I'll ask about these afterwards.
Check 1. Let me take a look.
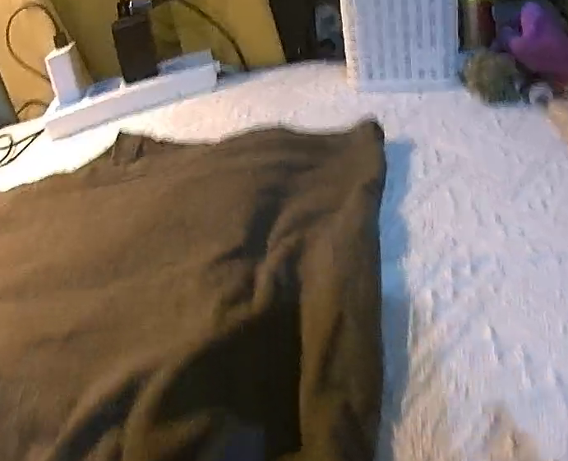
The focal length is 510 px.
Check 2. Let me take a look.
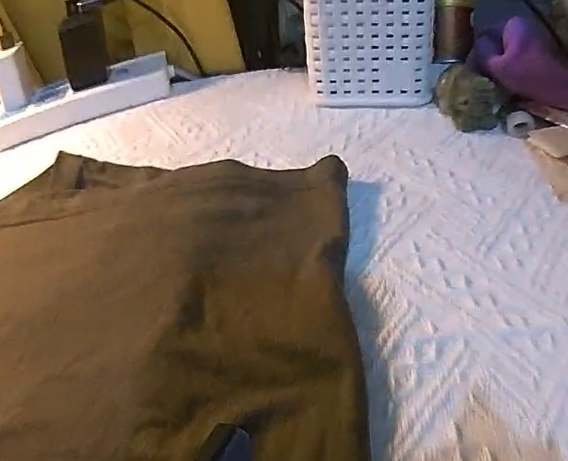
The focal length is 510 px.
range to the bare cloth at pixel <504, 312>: 8.2 inches
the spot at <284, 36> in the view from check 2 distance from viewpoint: 17.8 inches
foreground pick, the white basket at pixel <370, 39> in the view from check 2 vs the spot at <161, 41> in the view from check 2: the white basket at pixel <370, 39> in the view from check 2
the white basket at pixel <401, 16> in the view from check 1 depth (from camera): 14.9 inches
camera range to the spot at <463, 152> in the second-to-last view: 12.3 inches
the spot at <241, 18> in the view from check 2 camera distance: 17.5 inches
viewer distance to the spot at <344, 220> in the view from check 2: 10.3 inches
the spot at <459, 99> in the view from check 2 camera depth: 13.1 inches
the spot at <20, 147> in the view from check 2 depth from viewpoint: 17.0 inches
